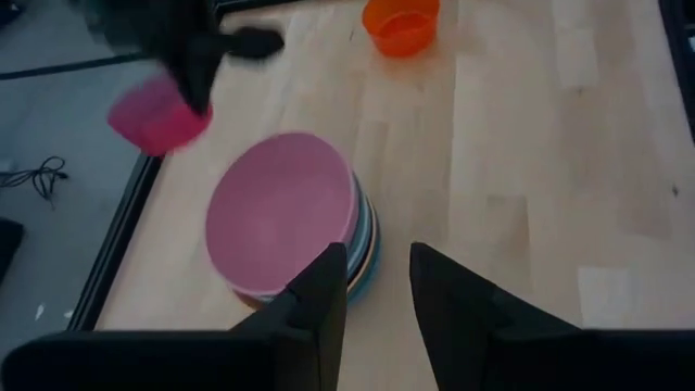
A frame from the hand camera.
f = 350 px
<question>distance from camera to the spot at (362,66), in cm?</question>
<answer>Around 55.6 cm.</answer>
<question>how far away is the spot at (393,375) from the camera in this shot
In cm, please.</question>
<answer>Somewhere near 36.0 cm.</answer>
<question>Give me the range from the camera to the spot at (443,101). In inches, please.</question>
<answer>It's 19.1 in away.</answer>
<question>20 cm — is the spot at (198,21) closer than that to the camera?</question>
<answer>No.</answer>
